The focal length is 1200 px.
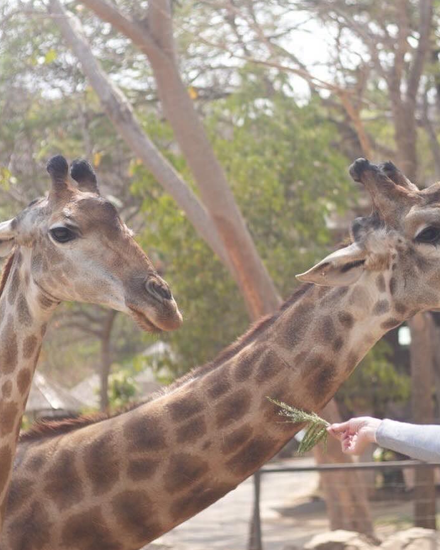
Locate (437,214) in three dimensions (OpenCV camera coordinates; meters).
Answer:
(0.89, -0.25, 4.92)

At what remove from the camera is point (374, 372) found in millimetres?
19457

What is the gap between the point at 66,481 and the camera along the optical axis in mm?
5074

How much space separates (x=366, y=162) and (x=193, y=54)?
53.0 ft

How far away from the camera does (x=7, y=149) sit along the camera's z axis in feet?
75.4

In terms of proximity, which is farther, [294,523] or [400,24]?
[294,523]

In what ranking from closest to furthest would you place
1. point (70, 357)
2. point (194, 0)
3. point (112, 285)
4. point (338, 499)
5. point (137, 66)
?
point (112, 285)
point (338, 499)
point (194, 0)
point (137, 66)
point (70, 357)

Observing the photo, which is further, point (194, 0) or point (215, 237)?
point (194, 0)

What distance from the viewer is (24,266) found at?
4.54m

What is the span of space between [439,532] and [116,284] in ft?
23.5

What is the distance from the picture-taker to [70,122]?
23.1 metres

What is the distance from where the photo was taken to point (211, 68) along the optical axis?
1941 cm

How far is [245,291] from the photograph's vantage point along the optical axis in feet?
41.2

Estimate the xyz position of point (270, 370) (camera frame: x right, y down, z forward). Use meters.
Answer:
(0.21, 0.40, 4.98)

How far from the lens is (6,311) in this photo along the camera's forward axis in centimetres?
455

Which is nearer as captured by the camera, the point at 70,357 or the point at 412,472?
the point at 412,472

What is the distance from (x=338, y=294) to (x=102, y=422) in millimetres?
1188

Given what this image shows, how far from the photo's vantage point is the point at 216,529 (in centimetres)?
1629

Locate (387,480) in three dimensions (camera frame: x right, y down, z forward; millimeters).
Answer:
(2922, 3587, 20747)

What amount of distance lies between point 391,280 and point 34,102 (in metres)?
18.8

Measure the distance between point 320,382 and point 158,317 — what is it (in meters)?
1.00

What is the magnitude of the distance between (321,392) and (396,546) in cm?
574

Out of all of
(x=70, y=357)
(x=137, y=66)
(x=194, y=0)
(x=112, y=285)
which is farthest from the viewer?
(x=70, y=357)
